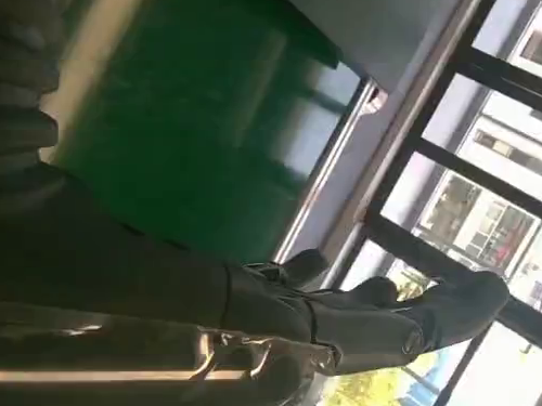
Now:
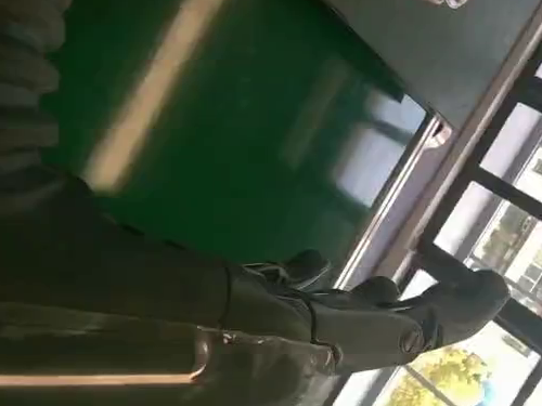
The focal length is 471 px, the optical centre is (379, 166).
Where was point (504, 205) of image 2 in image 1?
[448, 174]
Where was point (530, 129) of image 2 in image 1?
[470, 99]
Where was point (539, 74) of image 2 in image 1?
[475, 45]
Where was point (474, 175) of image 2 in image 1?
[417, 146]
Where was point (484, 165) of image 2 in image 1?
[426, 135]
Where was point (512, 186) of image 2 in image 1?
[455, 156]
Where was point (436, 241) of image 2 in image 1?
[382, 213]
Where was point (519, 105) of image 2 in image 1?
[457, 76]
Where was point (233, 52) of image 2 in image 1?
[158, 16]
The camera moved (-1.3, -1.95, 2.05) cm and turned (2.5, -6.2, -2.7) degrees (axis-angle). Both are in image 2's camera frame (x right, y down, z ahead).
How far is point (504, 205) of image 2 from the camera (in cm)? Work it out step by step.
Same point in image 1: (448, 174)
Lens distortion: small
Without the rotation = (448, 174) rotated by (-2.5, 6.2, 2.7) degrees = (500, 200)
Shift in y = 200 - 205 = -5 px, too small to triangulate
Depth ≈ 291.2 cm
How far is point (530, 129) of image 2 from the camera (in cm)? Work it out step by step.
Same point in image 1: (470, 99)
Lens distortion: small
Without the rotation = (470, 99) rotated by (-2.5, 6.2, 2.7) degrees = (526, 124)
Shift in y = 124 - 129 = -5 px, too small to triangulate
Depth ≈ 286.0 cm
